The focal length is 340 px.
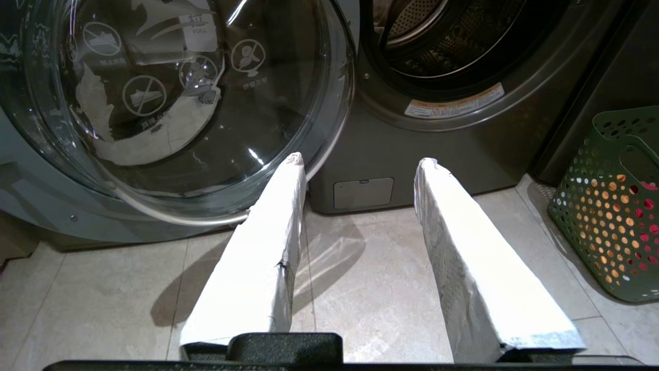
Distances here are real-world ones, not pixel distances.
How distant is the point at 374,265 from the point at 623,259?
56.3 centimetres

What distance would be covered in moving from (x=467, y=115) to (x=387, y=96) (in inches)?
8.28

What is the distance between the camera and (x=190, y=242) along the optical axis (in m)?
0.969

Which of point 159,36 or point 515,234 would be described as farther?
point 515,234

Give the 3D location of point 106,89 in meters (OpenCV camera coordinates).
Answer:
(-0.394, -0.178, 0.597)

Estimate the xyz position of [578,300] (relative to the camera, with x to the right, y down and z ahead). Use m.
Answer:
(0.611, 0.270, 0.809)

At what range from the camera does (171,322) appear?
0.821m

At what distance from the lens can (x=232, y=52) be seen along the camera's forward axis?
601 mm

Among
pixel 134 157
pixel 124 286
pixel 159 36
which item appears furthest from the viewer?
pixel 124 286

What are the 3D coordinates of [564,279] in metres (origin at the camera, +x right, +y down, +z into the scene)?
(0.602, 0.227, 0.848)

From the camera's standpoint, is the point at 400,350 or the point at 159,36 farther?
the point at 400,350

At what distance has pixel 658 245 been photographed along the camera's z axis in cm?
66.4

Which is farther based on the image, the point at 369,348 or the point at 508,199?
the point at 508,199

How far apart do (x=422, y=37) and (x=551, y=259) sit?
80.6 centimetres

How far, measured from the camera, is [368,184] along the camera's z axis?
2.982ft

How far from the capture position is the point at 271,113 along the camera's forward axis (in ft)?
2.365

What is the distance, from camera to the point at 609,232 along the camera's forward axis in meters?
0.767

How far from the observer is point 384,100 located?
75.2 cm

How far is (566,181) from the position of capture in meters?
0.884

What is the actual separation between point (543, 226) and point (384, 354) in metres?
0.597

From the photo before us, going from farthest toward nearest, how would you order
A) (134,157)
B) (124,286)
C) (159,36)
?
(124,286) > (134,157) > (159,36)

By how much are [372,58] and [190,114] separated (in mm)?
381

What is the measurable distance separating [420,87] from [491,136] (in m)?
0.255
